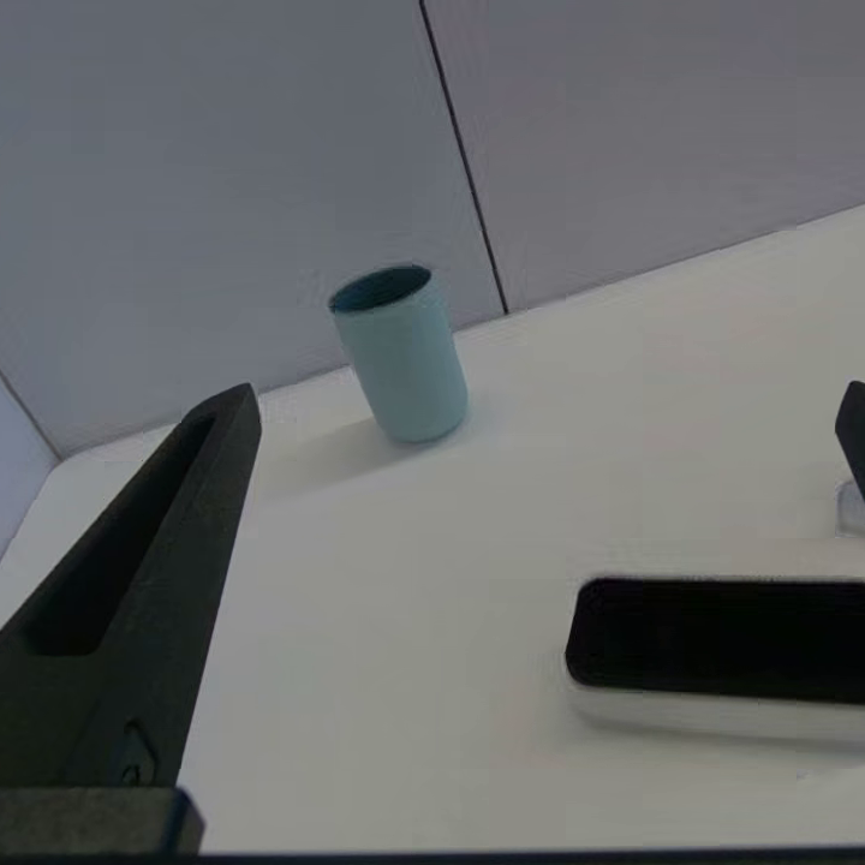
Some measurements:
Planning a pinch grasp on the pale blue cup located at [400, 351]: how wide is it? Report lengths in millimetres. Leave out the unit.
68
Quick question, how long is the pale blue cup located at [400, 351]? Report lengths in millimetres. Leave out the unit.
124
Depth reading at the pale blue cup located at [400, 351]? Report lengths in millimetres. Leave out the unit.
495
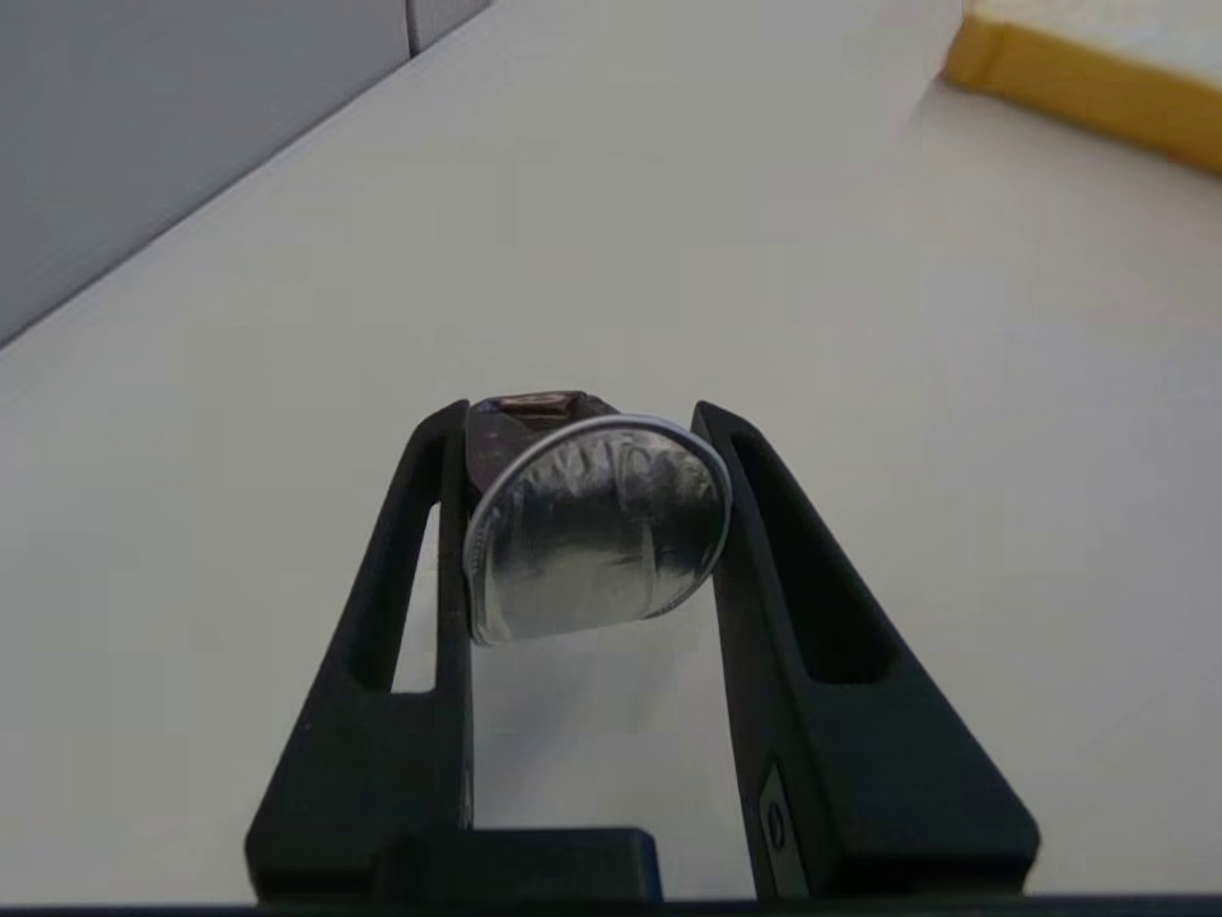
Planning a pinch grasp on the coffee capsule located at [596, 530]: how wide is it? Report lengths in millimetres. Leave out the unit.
32
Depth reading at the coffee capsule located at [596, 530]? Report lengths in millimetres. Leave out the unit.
98
